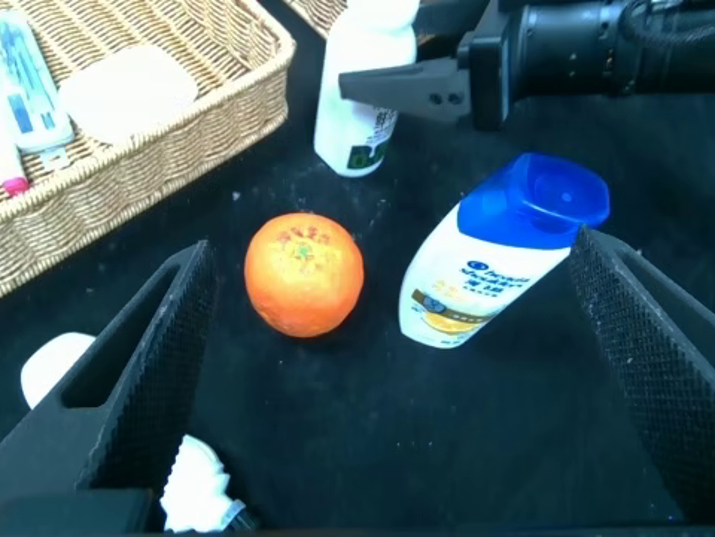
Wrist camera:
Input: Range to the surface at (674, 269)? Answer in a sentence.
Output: Looking through the camera, the surface at (674, 269) is about 39.3 centimetres away.
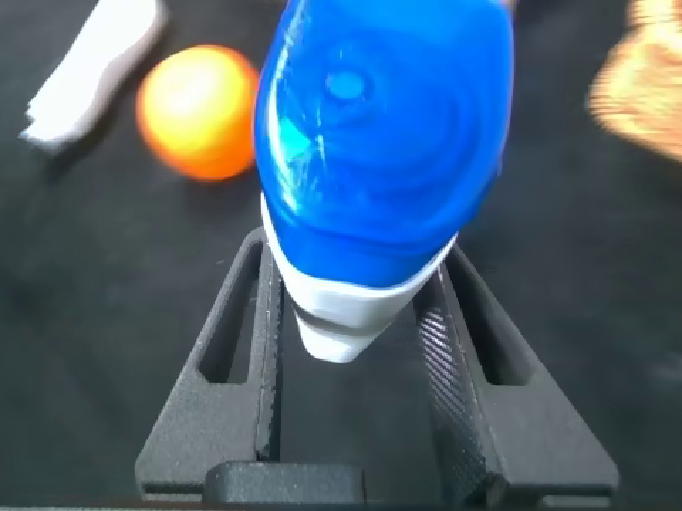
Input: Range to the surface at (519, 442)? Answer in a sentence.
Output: Looking through the camera, the surface at (519, 442) is about 7.2 centimetres away.
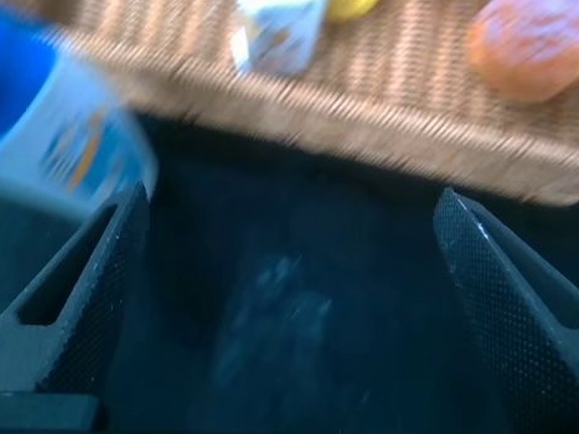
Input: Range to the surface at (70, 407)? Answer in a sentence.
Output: Looking through the camera, the surface at (70, 407) is about 6.1 centimetres away.
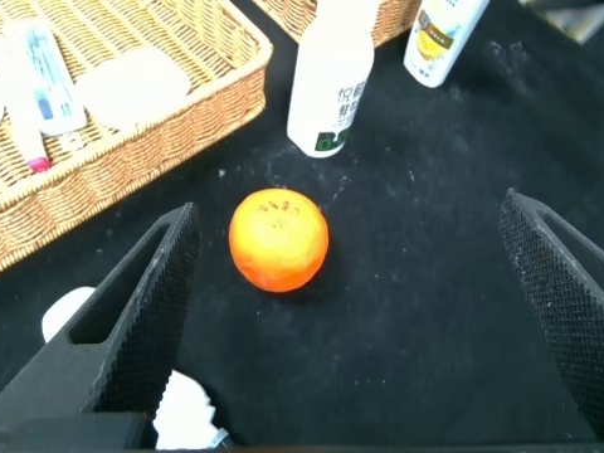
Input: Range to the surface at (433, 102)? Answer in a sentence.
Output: Looking through the camera, the surface at (433, 102) is about 43.7 centimetres away.
